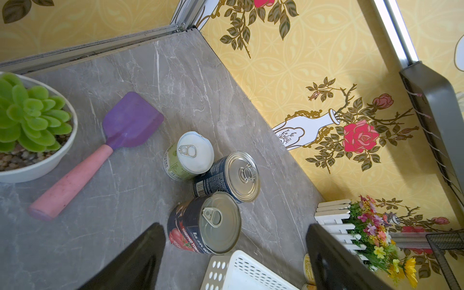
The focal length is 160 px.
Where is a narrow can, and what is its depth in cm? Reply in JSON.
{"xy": [205, 221], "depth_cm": 21.3}
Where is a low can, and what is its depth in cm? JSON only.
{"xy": [189, 156], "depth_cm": 28.4}
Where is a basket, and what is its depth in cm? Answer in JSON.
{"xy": [250, 272], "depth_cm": 32.6}
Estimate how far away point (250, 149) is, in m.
0.51
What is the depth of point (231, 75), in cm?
58.0
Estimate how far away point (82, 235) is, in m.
0.21
